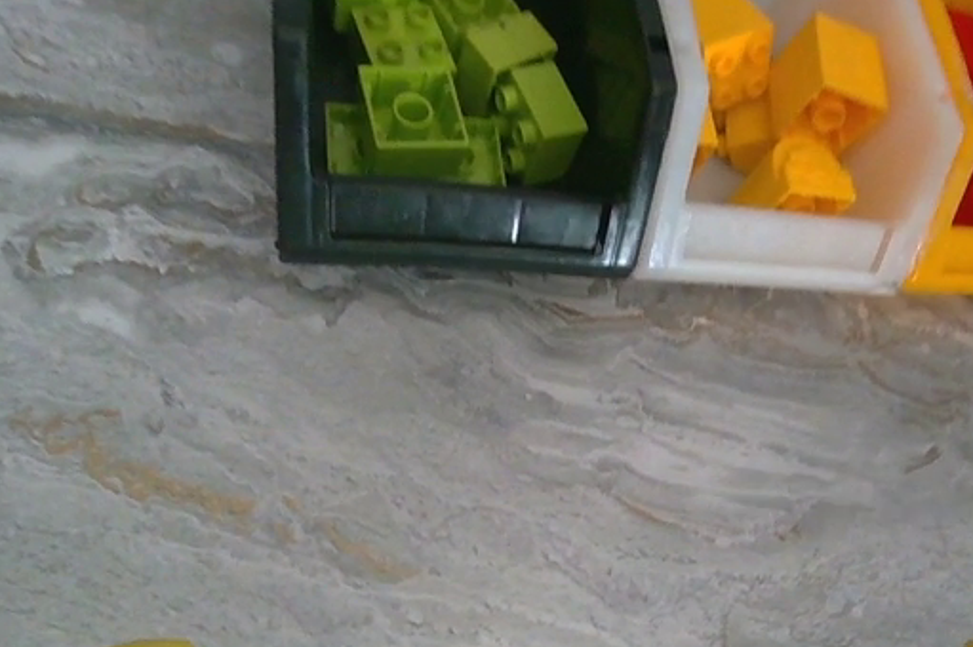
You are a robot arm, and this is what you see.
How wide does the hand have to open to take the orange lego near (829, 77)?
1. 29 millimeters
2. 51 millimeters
2. 51 millimeters
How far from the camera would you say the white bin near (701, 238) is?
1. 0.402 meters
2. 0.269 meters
2. 0.269 meters
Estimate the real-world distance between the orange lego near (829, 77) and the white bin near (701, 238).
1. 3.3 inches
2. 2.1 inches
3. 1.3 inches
1. 3.3 inches
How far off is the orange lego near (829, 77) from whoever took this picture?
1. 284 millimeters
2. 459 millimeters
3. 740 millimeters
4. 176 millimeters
1. 284 millimeters
